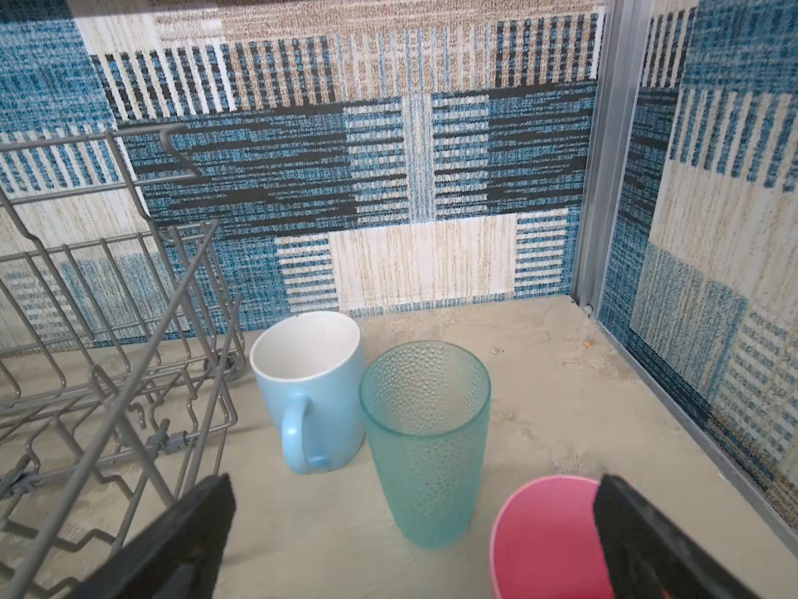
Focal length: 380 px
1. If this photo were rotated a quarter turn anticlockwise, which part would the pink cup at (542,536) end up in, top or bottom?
top
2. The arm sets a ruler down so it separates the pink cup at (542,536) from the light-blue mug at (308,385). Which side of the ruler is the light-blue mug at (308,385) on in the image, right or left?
left
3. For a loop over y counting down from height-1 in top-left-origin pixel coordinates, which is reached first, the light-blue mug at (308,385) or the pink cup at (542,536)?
the pink cup
